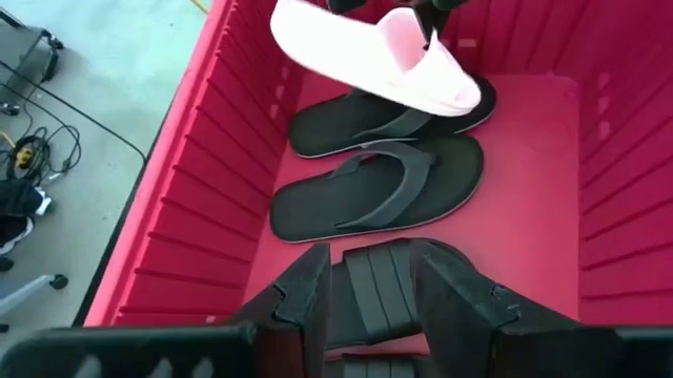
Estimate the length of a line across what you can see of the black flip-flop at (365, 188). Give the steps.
Actual size ≈ 27.2 cm
Edges: (272, 201), (481, 173)
Size in the image = sqrt((481 - 272)^2 + (201 - 173)^2) = 211 px
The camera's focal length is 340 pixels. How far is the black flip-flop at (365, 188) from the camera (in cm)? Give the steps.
Depth = focal length * actual size / size in the image = 340 * 27.2 / 211 = 43.8 cm
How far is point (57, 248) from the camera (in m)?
1.86
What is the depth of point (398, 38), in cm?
33.3
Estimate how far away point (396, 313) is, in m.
0.35
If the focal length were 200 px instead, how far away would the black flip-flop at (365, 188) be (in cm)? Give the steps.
Depth = focal length * actual size / size in the image = 200 * 27.2 / 211 = 25.8 cm
